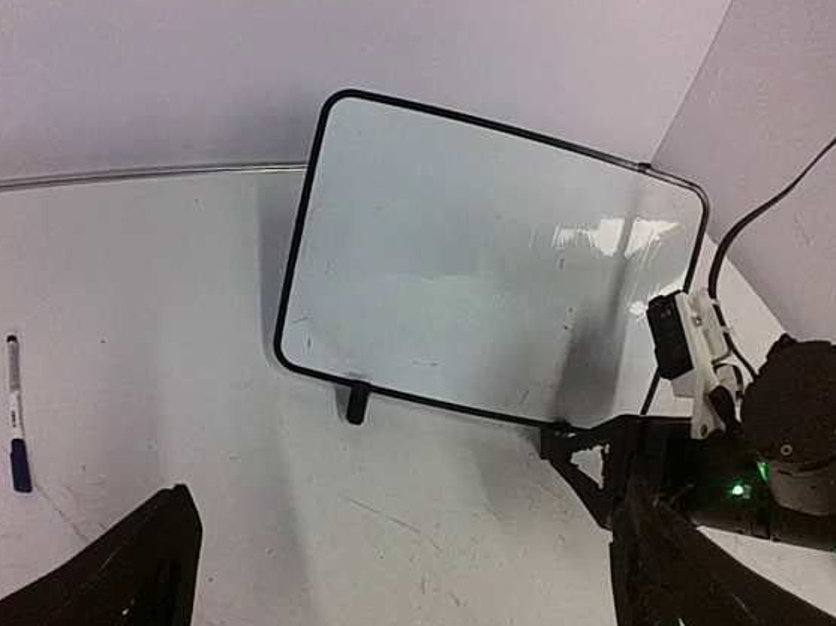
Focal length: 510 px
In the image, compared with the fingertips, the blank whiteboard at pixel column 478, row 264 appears higher.
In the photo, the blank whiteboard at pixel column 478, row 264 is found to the right of the gripper.
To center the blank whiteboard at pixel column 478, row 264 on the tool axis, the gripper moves 4.8 centimeters to the right and 6.7 centimeters down.
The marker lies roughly 34.9 centimeters from the fingertips.
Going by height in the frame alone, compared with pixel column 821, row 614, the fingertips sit higher.
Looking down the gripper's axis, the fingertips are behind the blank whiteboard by 25.8 centimeters.
